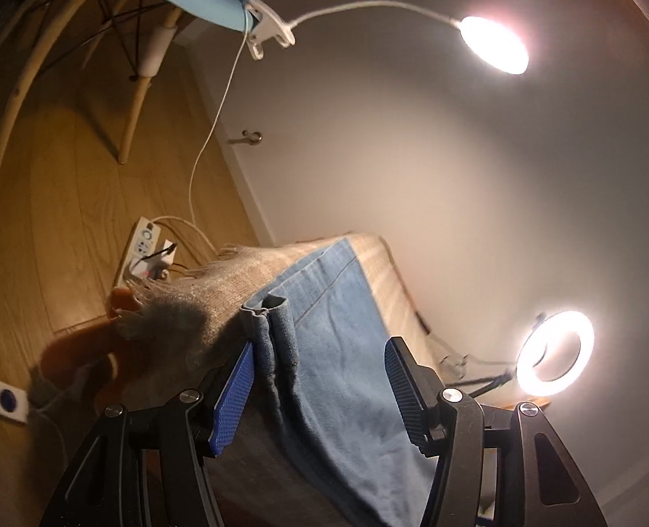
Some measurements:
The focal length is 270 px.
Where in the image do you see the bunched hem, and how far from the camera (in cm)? column 274, row 326, 12.8 cm
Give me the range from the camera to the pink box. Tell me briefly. No pink box in view, so I can't say.
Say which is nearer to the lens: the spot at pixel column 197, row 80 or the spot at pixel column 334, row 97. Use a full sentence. Of the spot at pixel column 197, row 80 and the spot at pixel column 334, row 97, nearest the camera position is the spot at pixel column 334, row 97.
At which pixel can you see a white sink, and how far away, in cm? I can't find the white sink in this picture.
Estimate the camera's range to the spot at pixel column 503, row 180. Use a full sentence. The range from the camera to the spot at pixel column 503, row 180 is 56.8 cm.
